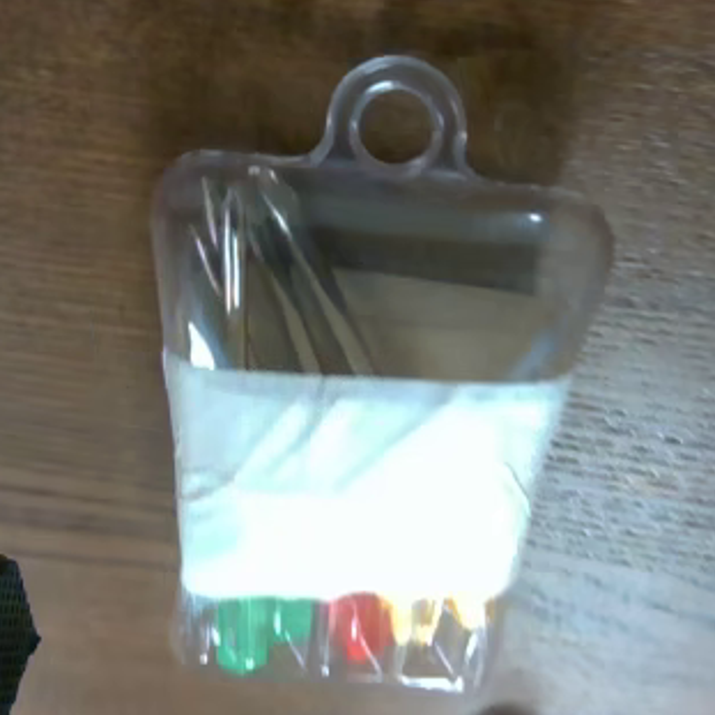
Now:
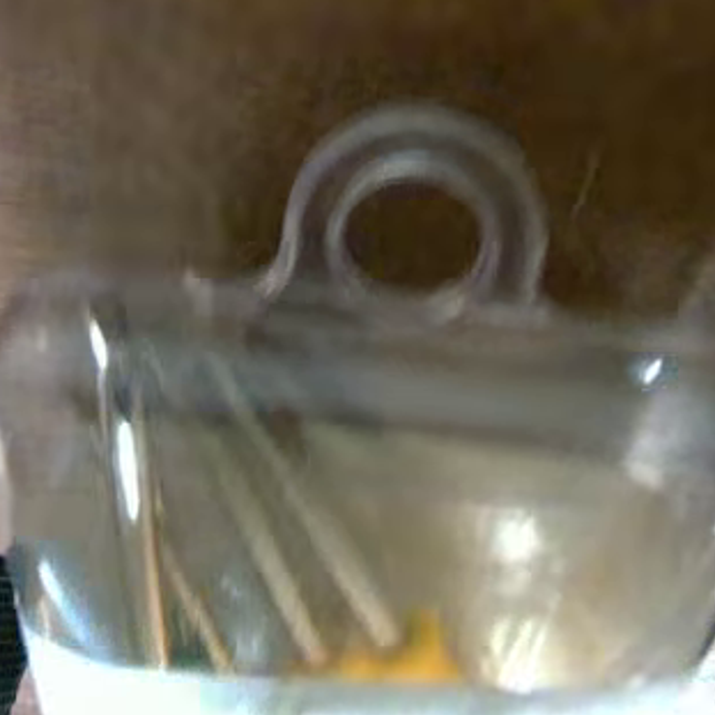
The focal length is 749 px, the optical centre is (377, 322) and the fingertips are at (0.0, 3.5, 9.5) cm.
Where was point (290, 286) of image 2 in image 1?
[327, 158]
